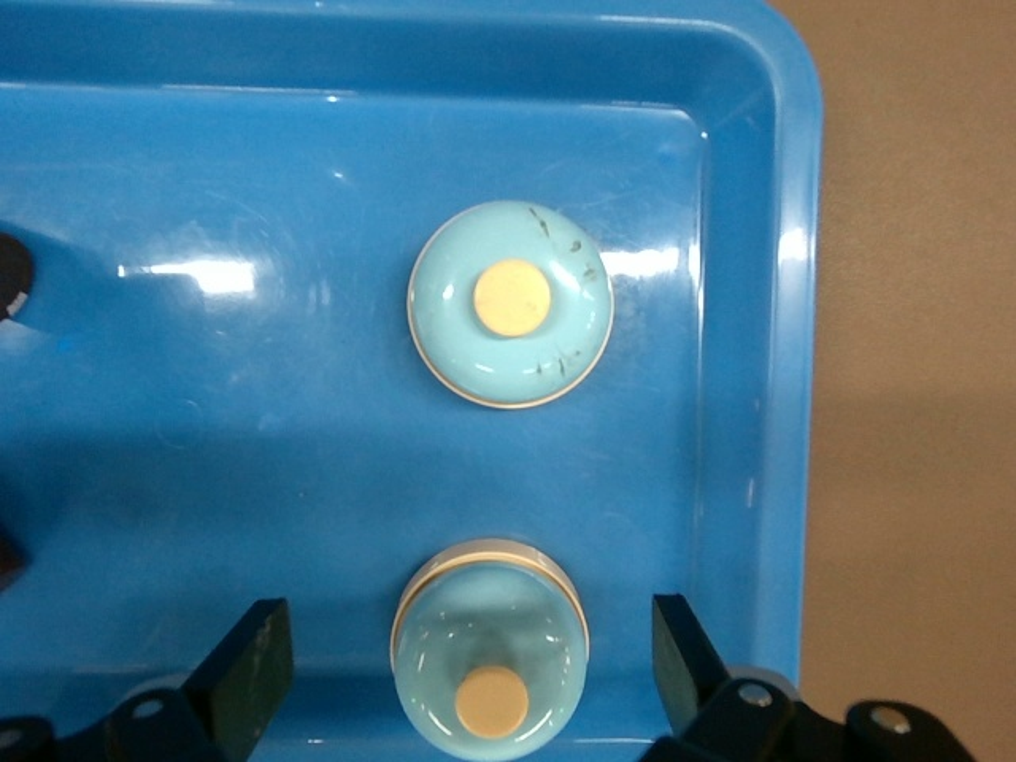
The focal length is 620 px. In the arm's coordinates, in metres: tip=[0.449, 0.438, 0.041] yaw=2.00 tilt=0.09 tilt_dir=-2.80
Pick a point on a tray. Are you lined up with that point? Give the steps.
Tray: pixel (230, 175)
Going straight down, the gripper lands at: (473, 586)
Gap right in the image ≈ -0.078 m
Gap up in the image ≈ 0.128 m
Image right, in the arm's axes = (cos(yaw), sin(yaw)) = (cos(2.00), sin(2.00)) = (-0.416, 0.909)
Image up, in the arm's axes = (-sin(yaw), cos(yaw)) = (-0.909, -0.416)
Move = gap right · image right + gap up · image up = -0.078 · (-0.416, 0.909) + 0.128 · (-0.909, -0.416) = (-0.084, -0.124) m
Target = tip + move = (0.449, 0.438) + (-0.084, -0.124) = (0.365, 0.314) m
Length of the move = √((-0.084)² + (-0.124)²) = 0.150 m
Lined up (within 0.02 m)? 0.150 ≥ 0.02, so no
